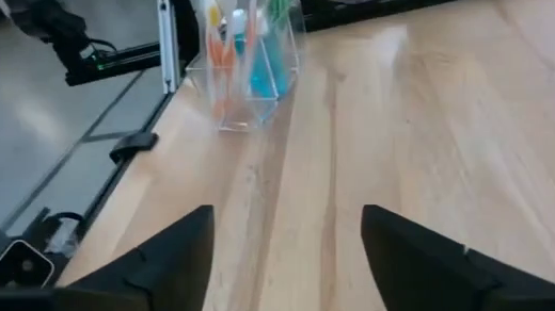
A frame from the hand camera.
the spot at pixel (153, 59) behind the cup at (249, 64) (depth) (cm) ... 24.7
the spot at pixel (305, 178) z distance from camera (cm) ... 29.7
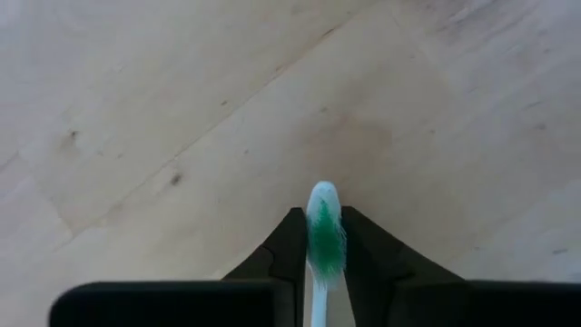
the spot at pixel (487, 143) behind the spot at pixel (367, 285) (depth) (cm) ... 2.7
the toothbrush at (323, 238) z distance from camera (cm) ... 9.1
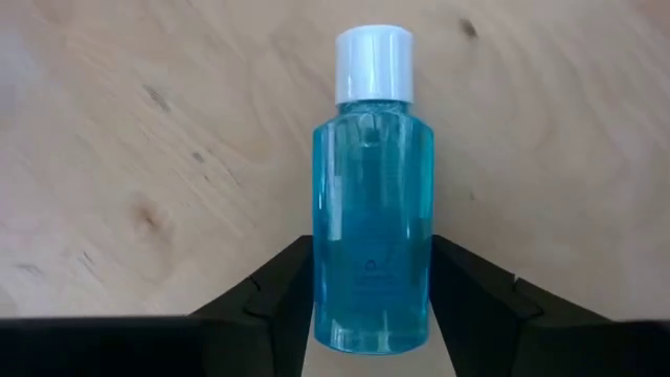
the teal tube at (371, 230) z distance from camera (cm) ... 9.0
